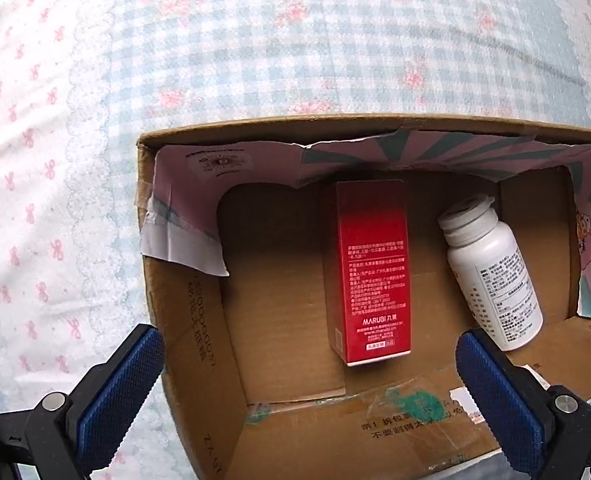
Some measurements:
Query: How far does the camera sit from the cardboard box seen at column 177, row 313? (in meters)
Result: ~0.143 meters.
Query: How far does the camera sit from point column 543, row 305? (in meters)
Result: ~0.238 meters.
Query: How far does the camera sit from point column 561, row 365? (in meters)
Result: ~0.181 meters.
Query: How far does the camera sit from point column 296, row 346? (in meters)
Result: ~0.226 meters.
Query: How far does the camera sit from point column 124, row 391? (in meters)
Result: ~0.086 meters.
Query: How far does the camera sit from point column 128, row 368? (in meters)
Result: ~0.091 meters.
